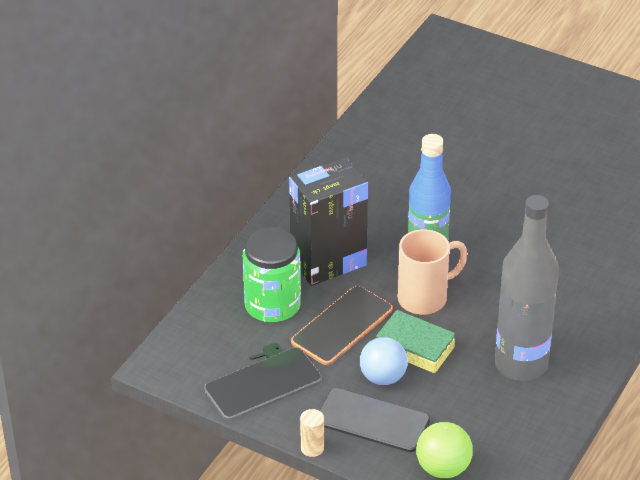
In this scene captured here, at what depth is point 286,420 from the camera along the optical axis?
2.63m

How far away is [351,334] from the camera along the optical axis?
273.9 cm

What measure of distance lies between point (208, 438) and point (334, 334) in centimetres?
91.2

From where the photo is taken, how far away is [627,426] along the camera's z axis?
3709 millimetres

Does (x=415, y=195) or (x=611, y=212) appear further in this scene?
(x=611, y=212)

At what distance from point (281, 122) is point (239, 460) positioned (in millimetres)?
684

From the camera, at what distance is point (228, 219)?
3.33m

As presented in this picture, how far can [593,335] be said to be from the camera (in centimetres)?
274.8

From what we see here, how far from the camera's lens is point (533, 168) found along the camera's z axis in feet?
9.90

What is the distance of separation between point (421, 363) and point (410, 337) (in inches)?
1.62

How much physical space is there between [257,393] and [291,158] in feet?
2.99

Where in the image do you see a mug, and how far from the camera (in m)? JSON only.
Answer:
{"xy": [426, 270], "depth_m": 2.720}

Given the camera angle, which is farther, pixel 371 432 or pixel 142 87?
pixel 142 87

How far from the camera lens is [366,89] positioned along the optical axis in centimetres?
316.8

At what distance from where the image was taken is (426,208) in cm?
275.7

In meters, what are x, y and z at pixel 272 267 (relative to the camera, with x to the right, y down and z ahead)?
(-0.067, 0.039, 2.692)

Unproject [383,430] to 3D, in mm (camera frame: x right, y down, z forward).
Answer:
(87, 260, 2604)

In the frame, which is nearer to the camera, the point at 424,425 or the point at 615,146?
the point at 424,425
